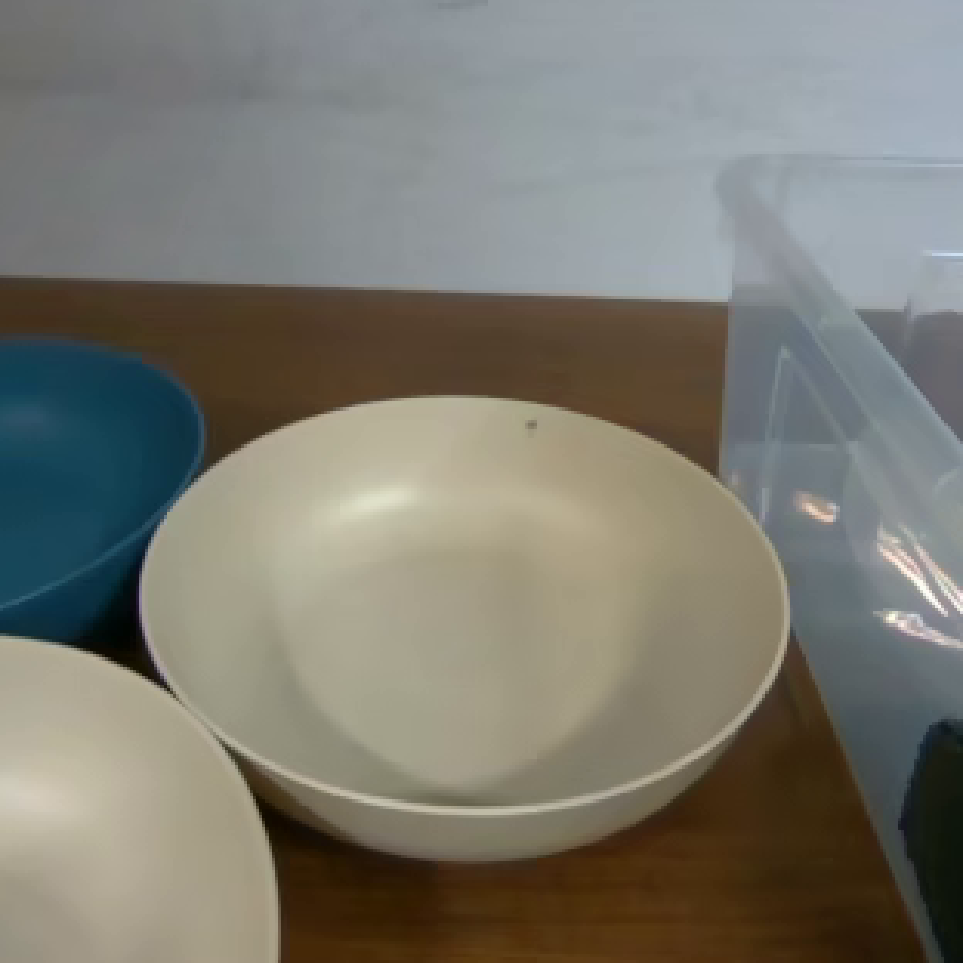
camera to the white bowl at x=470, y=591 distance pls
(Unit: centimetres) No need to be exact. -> It's roughly 38 centimetres from the lens.
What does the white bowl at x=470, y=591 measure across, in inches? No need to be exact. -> roughly 7 inches
